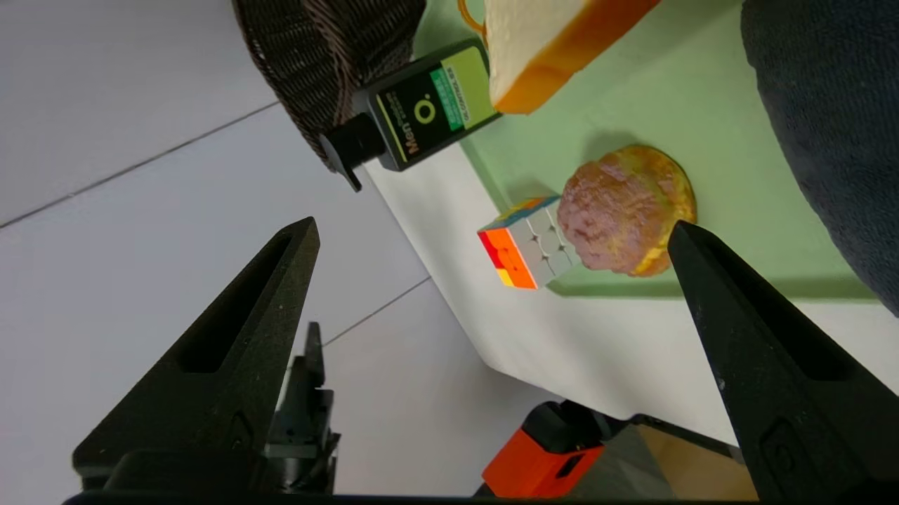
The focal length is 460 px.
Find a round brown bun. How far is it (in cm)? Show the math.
Pixel: (626, 202)
Edge pixels: (569, 242), (690, 188)
Size in the image = sqrt((690 - 569)^2 + (242 - 188)^2) = 133 px
Physical size: about 7.0 cm
Depth = focal length * physical size / size in the image = 460 * 7.0 / 133 = 24.2 cm
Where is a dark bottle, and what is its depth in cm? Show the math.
Pixel: (419, 107)
Edge pixels: (391, 74), (432, 153)
Size in the image = sqrt((432 - 391)^2 + (153 - 74)^2) = 89 px
Physical size: about 6.0 cm
Depth = focal length * physical size / size in the image = 460 * 6.0 / 89 = 31.0 cm
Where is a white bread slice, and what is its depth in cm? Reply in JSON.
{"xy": [548, 34], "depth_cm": 15.9}
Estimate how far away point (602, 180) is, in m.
0.248
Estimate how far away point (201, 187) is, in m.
0.733
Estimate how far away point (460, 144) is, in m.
0.428
